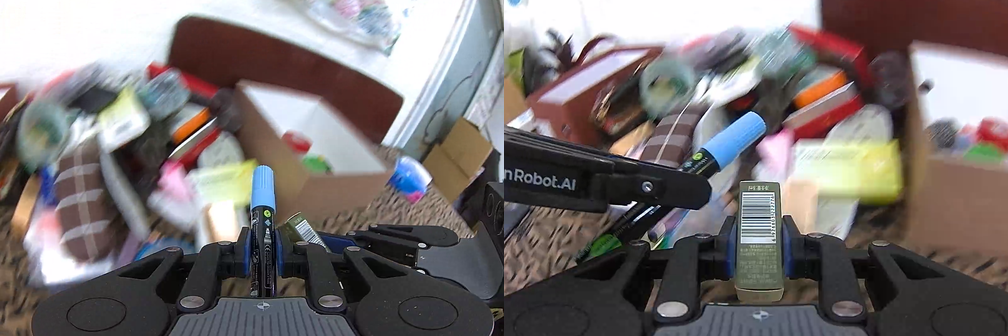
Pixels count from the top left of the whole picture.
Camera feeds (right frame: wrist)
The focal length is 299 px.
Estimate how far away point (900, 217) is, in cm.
30.5
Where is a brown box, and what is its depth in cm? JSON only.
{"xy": [570, 108], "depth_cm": 43.5}
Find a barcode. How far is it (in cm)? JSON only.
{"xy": [758, 227], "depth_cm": 12.1}
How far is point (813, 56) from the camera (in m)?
0.426
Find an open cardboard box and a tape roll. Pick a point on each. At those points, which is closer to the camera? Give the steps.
Open cardboard box: pixel (992, 207), depth ≈ 20.5 cm
Tape roll: pixel (669, 85), depth ≈ 50.1 cm
Depths: 20.5 < 50.1
Closer to the camera: open cardboard box
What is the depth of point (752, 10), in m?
0.536
